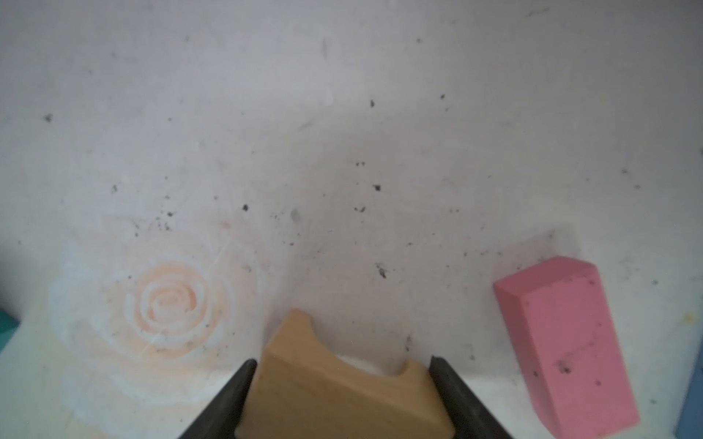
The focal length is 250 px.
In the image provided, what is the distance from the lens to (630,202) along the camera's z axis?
95 millimetres

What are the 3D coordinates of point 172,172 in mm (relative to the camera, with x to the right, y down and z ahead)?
(-66, -22, 94)

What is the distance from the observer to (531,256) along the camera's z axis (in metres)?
0.10

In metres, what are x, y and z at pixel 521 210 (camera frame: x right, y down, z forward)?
(0.069, -0.008, 0.096)

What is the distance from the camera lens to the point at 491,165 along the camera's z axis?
0.307ft

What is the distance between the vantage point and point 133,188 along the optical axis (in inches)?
3.74

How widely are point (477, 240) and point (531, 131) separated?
4.3cm

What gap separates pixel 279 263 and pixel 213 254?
0.086ft

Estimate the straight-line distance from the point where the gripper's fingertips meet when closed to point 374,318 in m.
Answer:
0.02

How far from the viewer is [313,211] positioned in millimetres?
96

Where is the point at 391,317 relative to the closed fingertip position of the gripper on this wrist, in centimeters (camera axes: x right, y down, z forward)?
(2.0, -1.8, 0.6)

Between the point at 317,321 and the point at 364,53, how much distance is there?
0.10 m

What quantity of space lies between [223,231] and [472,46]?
0.11 meters

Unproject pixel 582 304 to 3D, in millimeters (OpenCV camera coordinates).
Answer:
(83, 23, 86)

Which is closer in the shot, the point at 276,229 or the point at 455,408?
the point at 455,408

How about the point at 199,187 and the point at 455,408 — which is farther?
the point at 199,187

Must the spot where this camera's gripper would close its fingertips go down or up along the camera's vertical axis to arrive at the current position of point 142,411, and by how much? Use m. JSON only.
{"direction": "down", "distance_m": 0.021}

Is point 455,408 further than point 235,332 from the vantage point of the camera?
No

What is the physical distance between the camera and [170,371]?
0.10 meters

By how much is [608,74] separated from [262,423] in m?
0.16

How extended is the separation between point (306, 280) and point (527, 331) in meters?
0.08

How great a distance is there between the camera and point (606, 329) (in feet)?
0.29

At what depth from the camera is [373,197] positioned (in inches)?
3.75

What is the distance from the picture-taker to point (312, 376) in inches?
2.79

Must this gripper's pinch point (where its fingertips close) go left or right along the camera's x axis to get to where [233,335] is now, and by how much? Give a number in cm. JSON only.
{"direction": "left", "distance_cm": 4.5}
